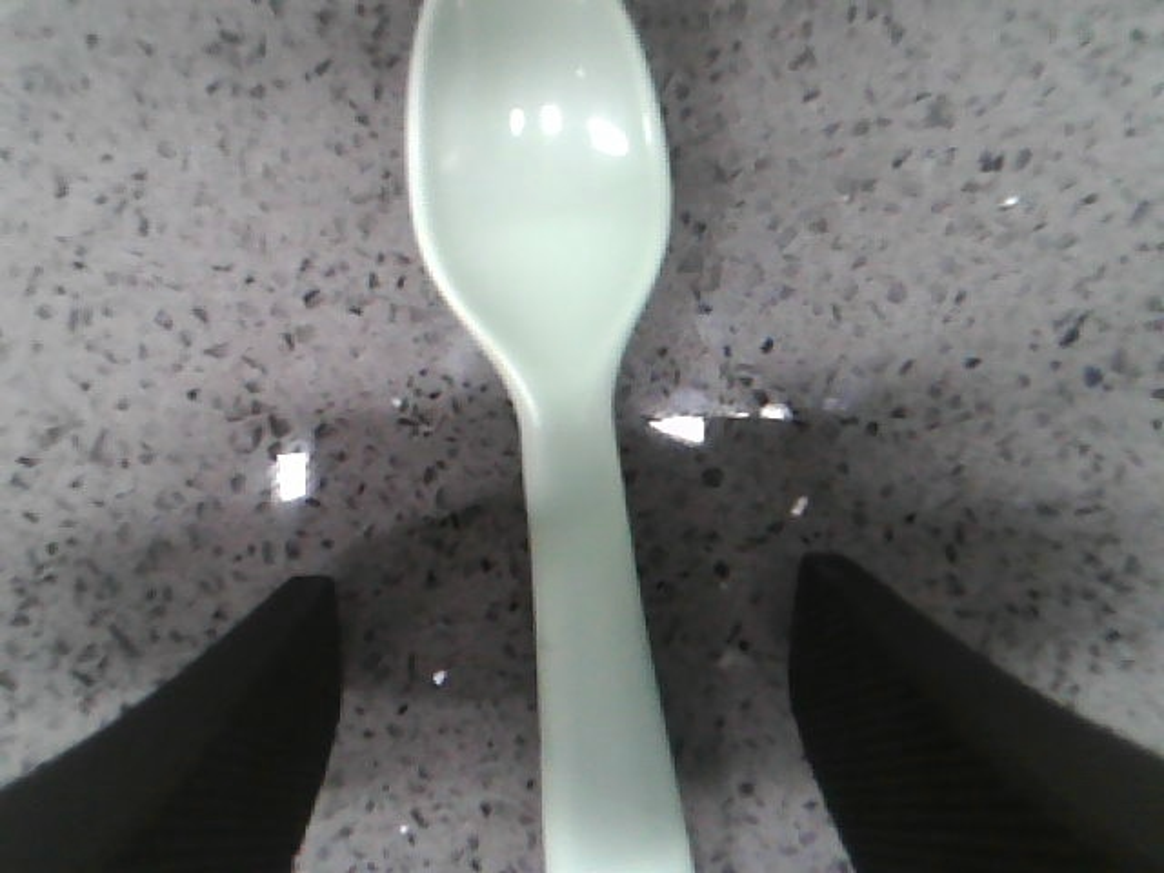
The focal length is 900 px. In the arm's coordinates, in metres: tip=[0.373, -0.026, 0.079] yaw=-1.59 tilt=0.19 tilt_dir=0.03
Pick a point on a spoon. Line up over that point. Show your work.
Spoon: at (548, 330)
Where the gripper would land: (562, 626)
Gap right in the picture ~ -0.003 m
Gap up in the picture ~ 0.039 m
Picture right, in the arm's axes = (cos(yaw), sin(yaw)) = (cos(-1.59), sin(-1.59)) = (-0.019, -1.000)
Picture up, in the arm's axes = (-sin(yaw), cos(yaw)) = (1.000, -0.019)
Move = gap right * picture right + gap up * picture up = -0.003 * (-0.019, -1.000) + 0.039 * (1.000, -0.019) = (0.039, 0.002) m
Goal = tip + move = (0.373, -0.026) + (0.039, 0.002) = (0.412, -0.024) m
Length of the move = sqrt(0.039**2 + 0.002**2) = 0.039 m
Lined up already (within 0.02 m)? 0.039 >= 0.02, so no
